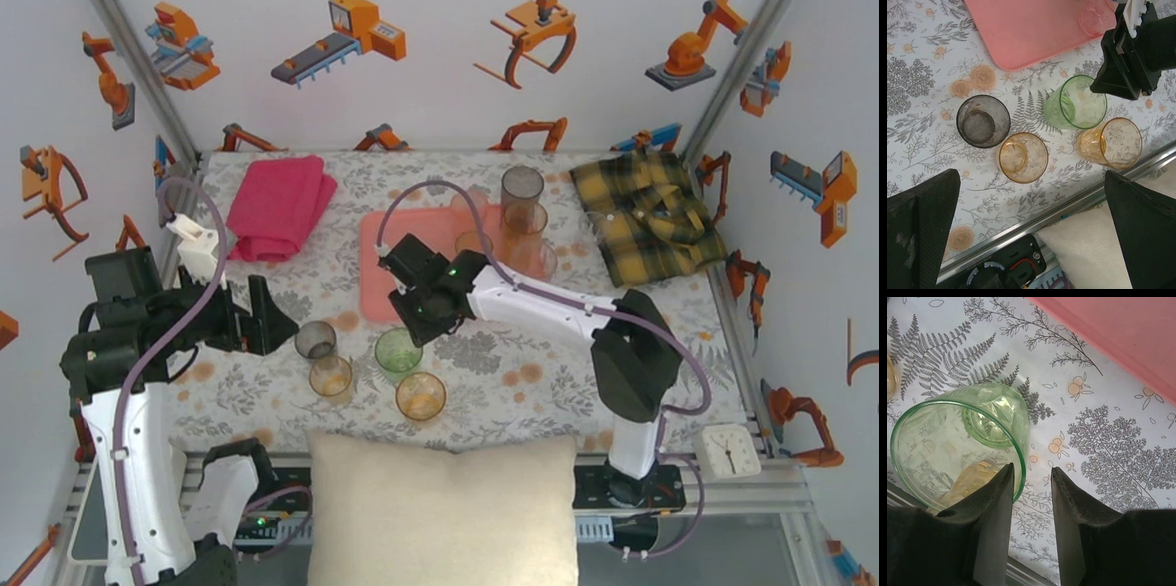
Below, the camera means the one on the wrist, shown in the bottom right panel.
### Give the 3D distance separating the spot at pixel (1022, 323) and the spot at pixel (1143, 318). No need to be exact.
approx. 9 cm

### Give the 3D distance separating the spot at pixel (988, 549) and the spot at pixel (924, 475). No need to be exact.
approx. 11 cm

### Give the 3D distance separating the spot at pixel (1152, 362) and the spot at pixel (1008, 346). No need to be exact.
approx. 11 cm

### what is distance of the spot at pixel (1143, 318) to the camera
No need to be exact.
approx. 17 cm

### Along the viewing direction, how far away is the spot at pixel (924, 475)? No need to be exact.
approx. 16 cm

